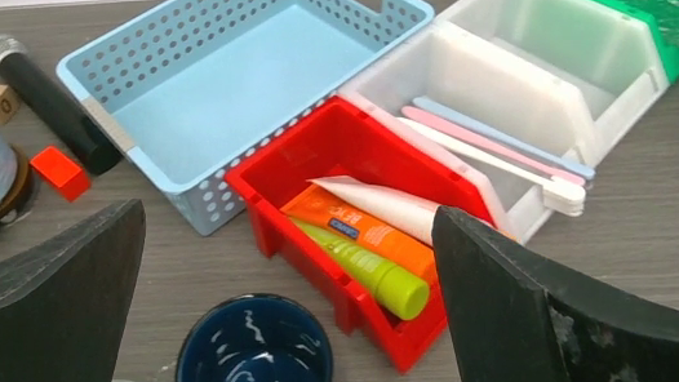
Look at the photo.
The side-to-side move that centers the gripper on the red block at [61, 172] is 0.21 m to the left.
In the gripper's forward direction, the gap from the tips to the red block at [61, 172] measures 0.22 m.
